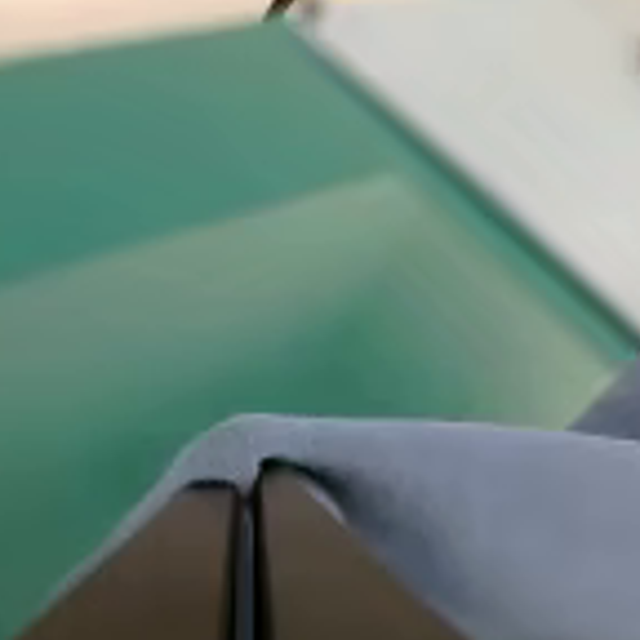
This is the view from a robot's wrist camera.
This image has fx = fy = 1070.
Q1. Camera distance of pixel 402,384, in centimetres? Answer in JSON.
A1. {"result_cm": 100.7}

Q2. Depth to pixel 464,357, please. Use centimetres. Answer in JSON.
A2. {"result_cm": 106.3}

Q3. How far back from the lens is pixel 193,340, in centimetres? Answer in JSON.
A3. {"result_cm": 95.0}

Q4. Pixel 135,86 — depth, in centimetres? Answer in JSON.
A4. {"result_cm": 118.4}

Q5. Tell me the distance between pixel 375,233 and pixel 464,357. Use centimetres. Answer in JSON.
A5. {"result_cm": 17.8}

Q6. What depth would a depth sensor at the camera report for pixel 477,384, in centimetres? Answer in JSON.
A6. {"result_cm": 104.4}

